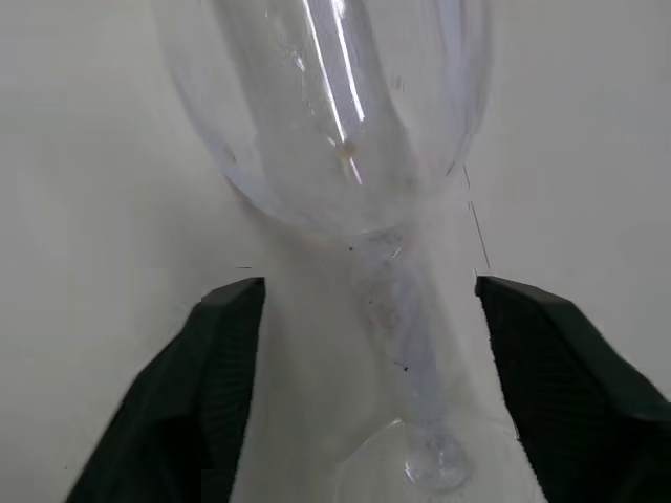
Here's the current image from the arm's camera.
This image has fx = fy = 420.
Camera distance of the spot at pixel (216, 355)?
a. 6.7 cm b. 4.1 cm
a.
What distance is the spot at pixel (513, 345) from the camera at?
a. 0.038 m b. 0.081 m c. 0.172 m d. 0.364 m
b.
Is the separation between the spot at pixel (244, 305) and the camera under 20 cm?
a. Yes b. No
a.
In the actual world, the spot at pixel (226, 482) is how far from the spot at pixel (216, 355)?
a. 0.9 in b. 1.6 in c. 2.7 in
a.
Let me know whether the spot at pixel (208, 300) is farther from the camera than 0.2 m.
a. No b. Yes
a.
